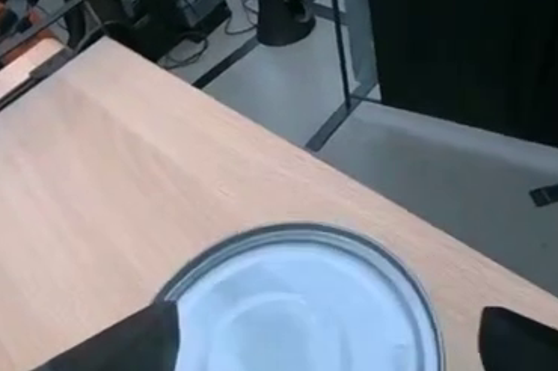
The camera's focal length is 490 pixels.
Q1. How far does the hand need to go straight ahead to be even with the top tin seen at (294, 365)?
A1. It's 1.1 cm.

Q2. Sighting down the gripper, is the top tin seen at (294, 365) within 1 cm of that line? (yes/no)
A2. no

